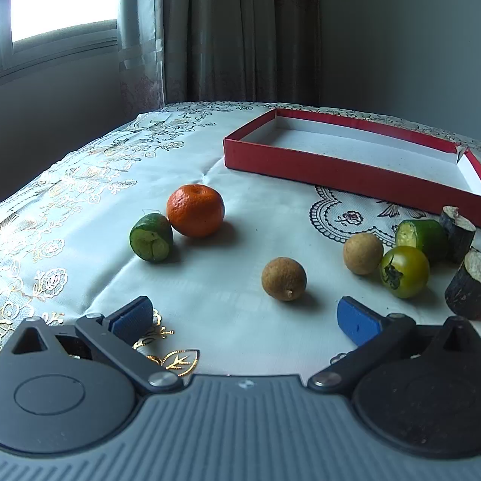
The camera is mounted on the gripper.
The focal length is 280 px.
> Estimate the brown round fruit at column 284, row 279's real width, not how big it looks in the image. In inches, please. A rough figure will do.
~1in
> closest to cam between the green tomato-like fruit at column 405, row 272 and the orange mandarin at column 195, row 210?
the green tomato-like fruit
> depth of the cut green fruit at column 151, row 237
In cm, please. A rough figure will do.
~19cm
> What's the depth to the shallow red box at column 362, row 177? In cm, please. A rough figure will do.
~25cm
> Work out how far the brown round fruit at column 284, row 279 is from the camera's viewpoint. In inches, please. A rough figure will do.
~6in
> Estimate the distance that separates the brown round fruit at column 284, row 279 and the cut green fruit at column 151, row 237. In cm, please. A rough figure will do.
~9cm
